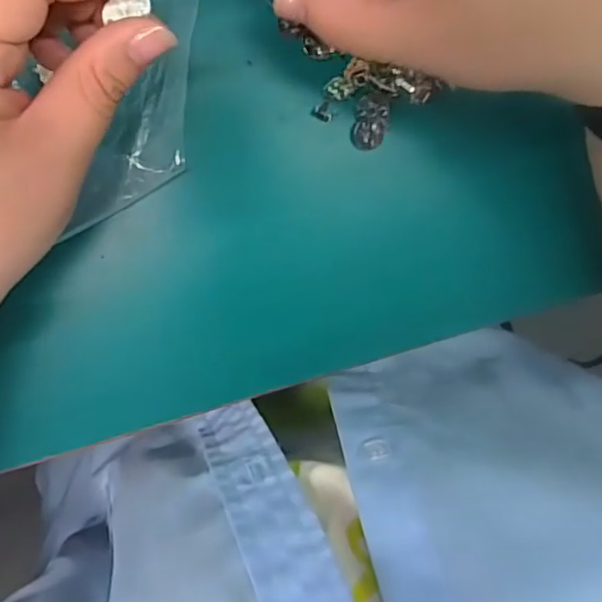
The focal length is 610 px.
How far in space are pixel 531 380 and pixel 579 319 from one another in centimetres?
8.7

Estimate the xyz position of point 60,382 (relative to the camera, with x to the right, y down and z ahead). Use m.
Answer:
(-0.125, 0.040, 0.315)

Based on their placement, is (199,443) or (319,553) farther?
(199,443)

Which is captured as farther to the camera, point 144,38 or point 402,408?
point 402,408

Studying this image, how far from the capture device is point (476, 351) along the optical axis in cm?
35.6

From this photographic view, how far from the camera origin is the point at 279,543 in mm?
232

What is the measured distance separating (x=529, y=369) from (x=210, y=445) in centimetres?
16.8

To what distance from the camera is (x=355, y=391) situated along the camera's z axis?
29.4 cm

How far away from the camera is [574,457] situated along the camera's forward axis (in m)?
0.257

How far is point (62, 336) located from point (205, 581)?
148 mm

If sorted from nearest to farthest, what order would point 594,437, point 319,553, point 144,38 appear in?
point 144,38 < point 319,553 < point 594,437

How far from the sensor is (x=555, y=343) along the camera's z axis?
15.72 inches

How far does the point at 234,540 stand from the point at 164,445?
0.277 feet

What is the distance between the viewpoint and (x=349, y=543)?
0.789 ft

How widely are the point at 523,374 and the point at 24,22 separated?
0.280m

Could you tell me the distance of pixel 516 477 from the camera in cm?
23.8

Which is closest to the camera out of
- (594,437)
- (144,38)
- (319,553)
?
(144,38)

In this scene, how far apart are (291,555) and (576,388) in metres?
0.171

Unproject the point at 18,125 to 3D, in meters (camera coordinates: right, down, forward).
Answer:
(-0.079, -0.049, 0.158)

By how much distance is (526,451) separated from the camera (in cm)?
25.4

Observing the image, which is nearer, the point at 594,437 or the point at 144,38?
the point at 144,38

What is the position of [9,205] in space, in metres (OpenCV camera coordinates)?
(-0.083, -0.027, 0.164)

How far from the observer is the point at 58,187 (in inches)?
6.73
